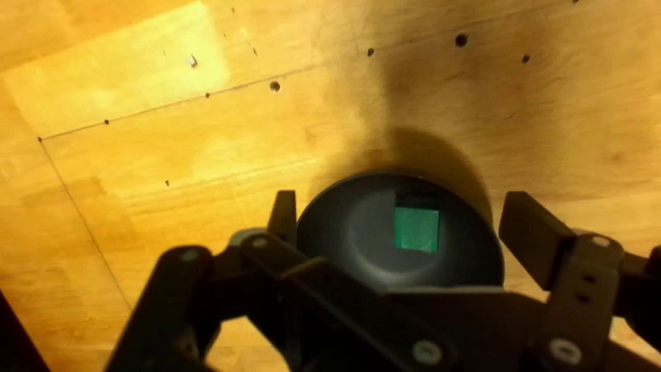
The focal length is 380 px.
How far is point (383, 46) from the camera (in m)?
0.317
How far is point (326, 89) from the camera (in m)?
0.342
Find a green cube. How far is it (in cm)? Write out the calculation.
Position in the image: (416, 230)
Opposite edges: (394, 228), (438, 230)
Size in pixels = √((438 − 394)² + (230 − 228)²) = 44 px
Actual size ≈ 3.9 cm
Distance from the camera = focal length × actual size ÷ size in pixels = 380 × 3.9 ÷ 44 = 33.7 cm
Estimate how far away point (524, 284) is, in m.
0.357
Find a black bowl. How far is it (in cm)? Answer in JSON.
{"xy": [336, 227], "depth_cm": 37.2}
